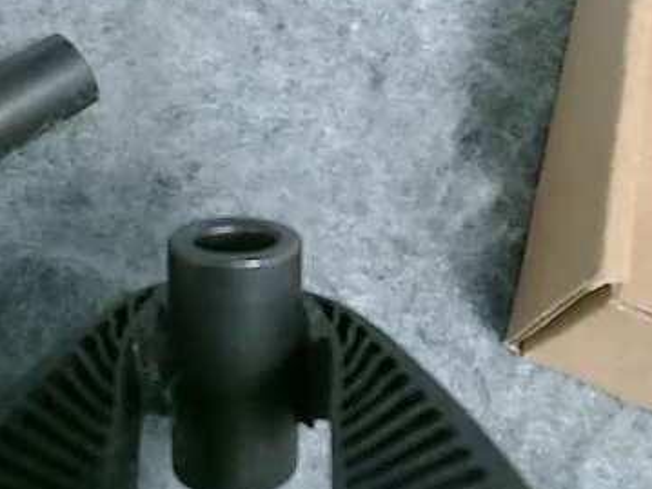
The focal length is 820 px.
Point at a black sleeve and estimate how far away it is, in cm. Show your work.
Location: (231, 362)
Endpoints: (166, 356), (302, 361)
Apparent size = sqrt((302 - 166)**2 + (361 - 356)**2) = 136 px
True size ~ 1.9 cm
Distance from the camera = focal length * true size / apparent size = 820 * 1.9 / 136 = 11.5 cm
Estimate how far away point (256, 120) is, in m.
0.193
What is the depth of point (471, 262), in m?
0.185
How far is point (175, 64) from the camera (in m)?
0.196
